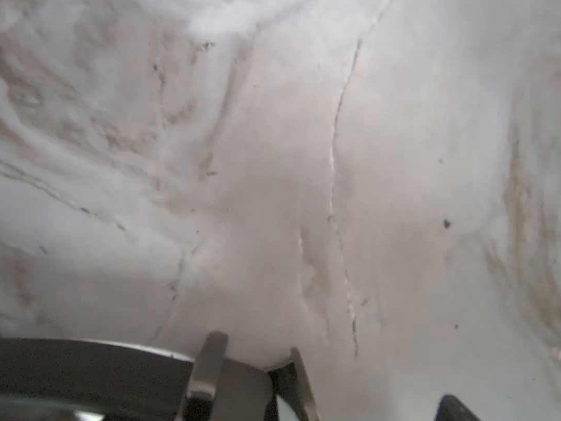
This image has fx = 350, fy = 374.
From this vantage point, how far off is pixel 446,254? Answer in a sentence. The distance from the camera to pixel 446,254 comes out to 122 millimeters.
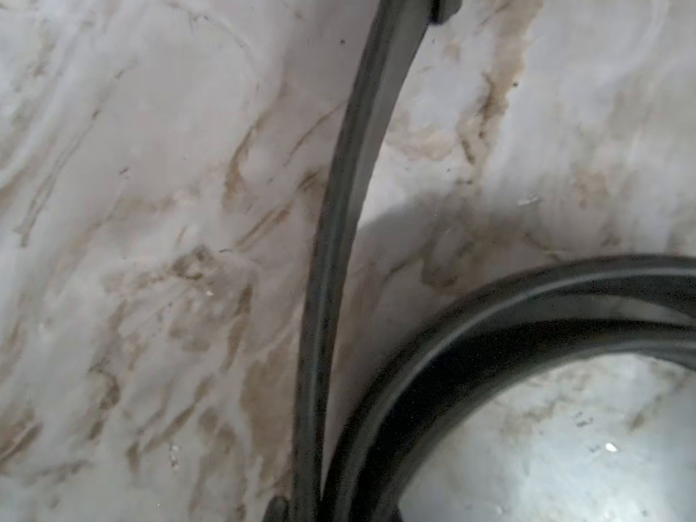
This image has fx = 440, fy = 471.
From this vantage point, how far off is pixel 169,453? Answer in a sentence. The distance from the camera to pixel 169,453 comes out to 102 millimeters.
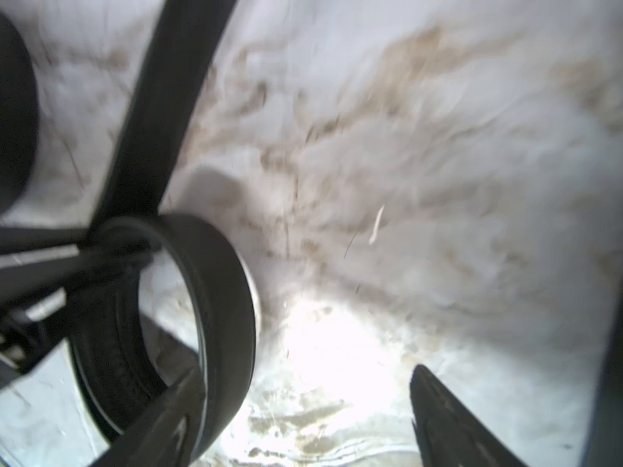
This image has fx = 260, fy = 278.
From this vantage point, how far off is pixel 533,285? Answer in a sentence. The distance from the camera to pixel 533,285 comes out to 116 millimeters.
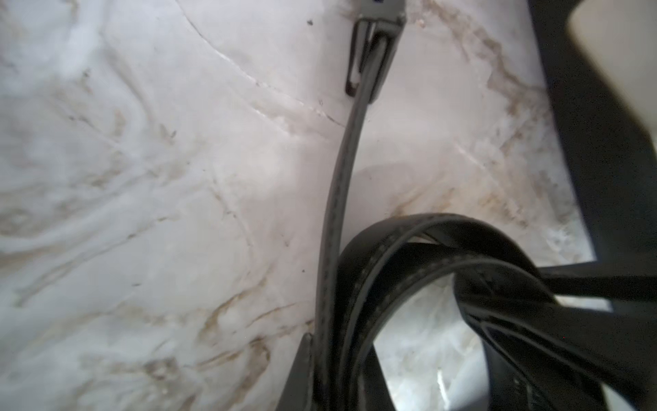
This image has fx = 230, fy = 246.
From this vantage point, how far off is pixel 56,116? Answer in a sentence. The distance from the camera to pixel 56,116 comes out to 82 millimeters.
